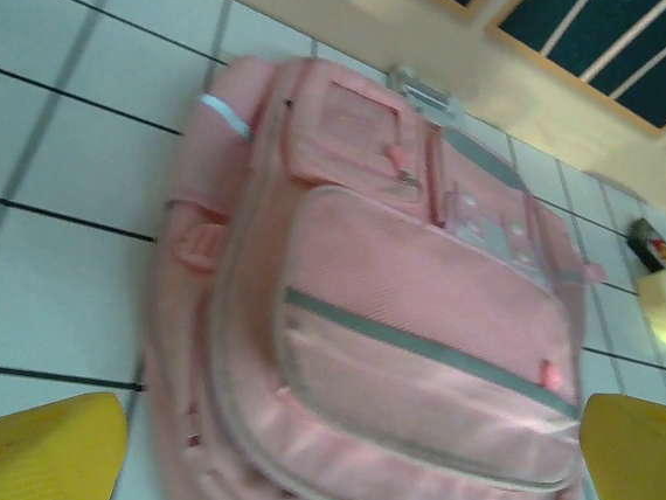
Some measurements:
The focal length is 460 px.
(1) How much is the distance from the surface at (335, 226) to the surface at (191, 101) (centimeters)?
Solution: 21 centimeters
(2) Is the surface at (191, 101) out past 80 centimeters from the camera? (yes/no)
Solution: no
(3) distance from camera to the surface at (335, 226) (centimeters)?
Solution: 27 centimeters
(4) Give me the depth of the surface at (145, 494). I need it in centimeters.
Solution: 26 centimeters
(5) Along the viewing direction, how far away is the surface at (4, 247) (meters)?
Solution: 0.28 meters
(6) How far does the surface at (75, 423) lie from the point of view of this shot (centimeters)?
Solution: 8 centimeters
